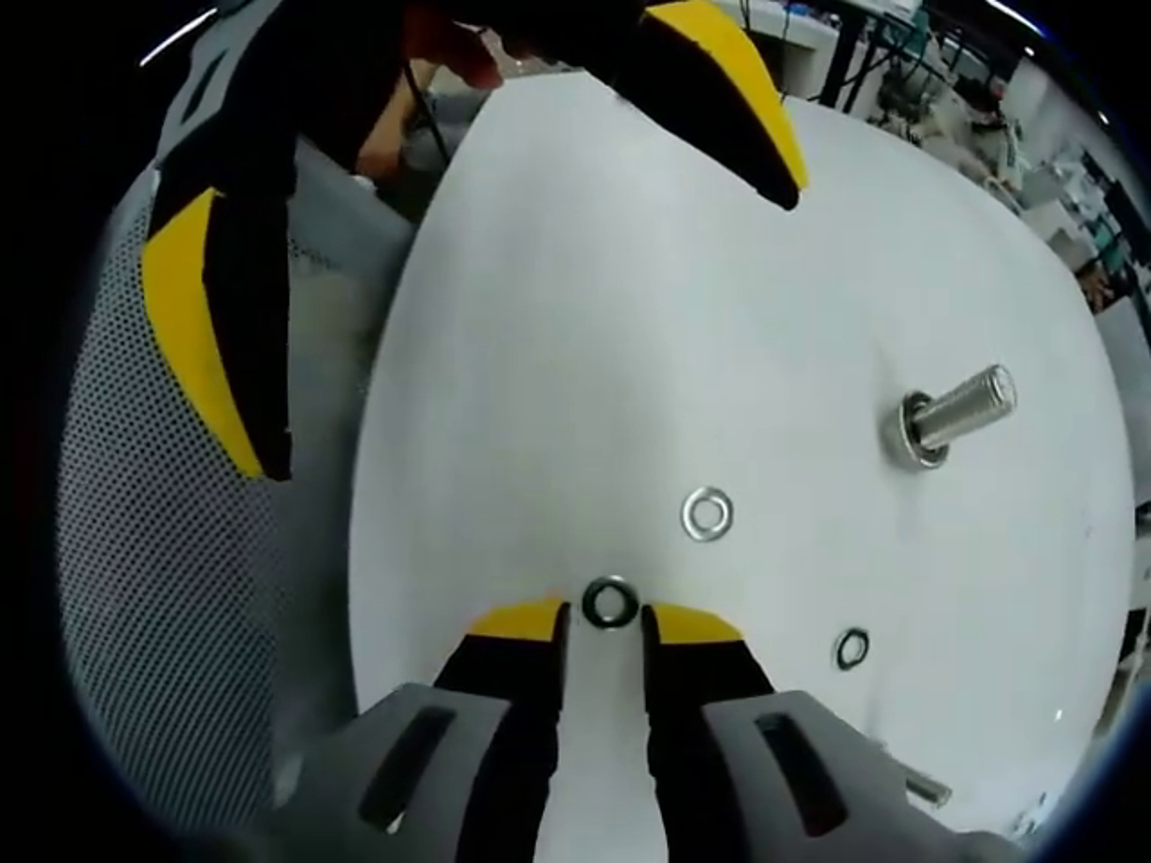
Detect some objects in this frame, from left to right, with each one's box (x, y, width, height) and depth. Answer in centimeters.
1. silver metal washer: [680, 487, 54, 56]; 12.9 cm
2. silver metal washer: [883, 390, 67, 81]; 11.9 cm

